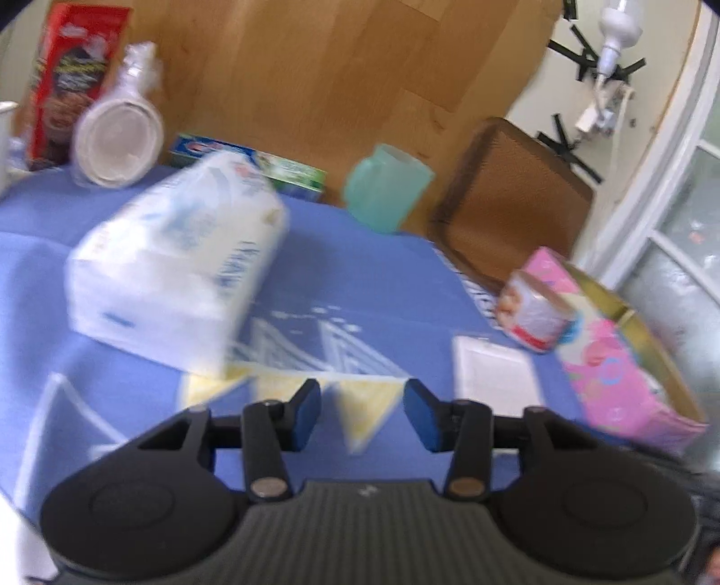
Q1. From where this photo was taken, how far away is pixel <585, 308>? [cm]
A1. 32.6 centimetres.

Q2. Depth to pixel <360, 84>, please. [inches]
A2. 15.1 inches.

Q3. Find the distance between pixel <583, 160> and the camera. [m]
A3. 0.525 metres.

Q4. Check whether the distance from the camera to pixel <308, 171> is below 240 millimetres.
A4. No.

